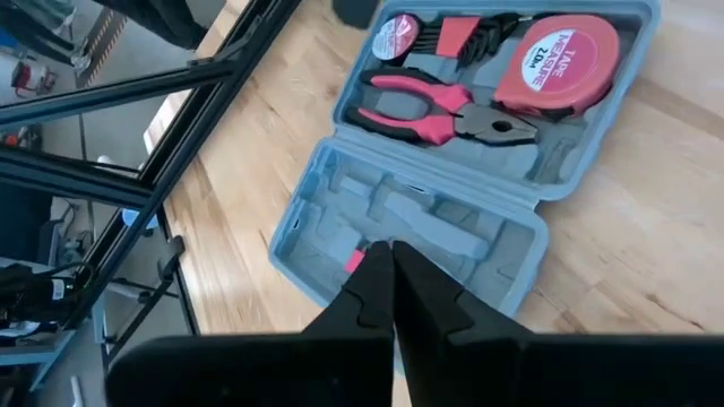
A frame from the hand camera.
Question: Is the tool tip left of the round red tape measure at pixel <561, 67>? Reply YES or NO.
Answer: YES

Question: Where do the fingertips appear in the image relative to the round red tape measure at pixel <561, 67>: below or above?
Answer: below

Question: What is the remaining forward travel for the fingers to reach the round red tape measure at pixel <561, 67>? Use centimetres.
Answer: 12.9 cm

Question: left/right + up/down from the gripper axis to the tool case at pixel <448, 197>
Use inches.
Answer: 1.9 in right, 1.0 in down

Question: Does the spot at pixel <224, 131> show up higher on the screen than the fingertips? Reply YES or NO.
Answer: YES

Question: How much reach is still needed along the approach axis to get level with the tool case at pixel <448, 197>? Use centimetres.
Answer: 13.1 cm

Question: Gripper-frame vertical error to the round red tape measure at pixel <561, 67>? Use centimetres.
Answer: 5.6 cm up

